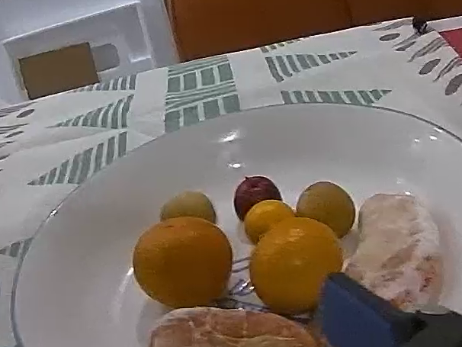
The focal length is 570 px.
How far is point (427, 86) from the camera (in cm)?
34.4
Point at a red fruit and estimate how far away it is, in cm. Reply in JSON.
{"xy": [255, 189], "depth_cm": 27.3}
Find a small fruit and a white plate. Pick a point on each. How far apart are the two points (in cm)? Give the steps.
Small fruit: pixel (182, 258), depth ≈ 22.9 cm
White plate: pixel (81, 313), depth ≈ 23.8 cm
Difference across the image ≈ 5.1 cm
Depth difference = 23.8 - 22.9 = 0.9 cm
Straight-line distance = √(difference across the image² + depth difference²) = √(5.1² + 0.9²) = 5.2 cm
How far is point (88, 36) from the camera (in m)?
1.76
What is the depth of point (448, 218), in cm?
21.1
